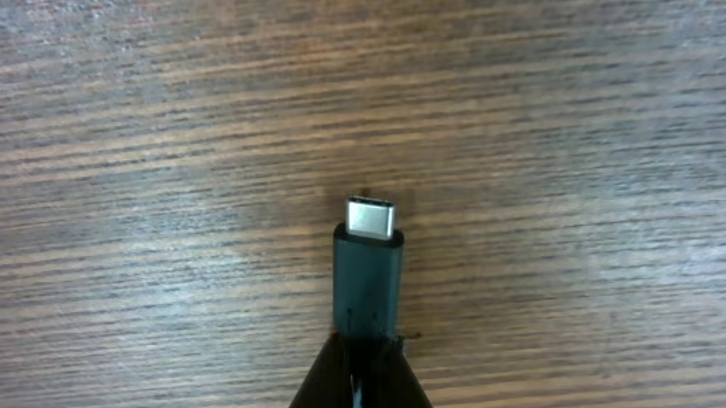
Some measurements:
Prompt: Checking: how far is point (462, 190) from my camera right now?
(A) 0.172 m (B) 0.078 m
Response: B

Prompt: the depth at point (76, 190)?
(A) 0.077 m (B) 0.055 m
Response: A

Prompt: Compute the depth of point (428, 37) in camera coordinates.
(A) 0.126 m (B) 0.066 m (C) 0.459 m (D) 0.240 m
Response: B

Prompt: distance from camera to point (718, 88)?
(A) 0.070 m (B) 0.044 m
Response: A

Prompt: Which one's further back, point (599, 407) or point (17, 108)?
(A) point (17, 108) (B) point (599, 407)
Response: B

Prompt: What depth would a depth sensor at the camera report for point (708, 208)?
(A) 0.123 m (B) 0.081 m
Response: B

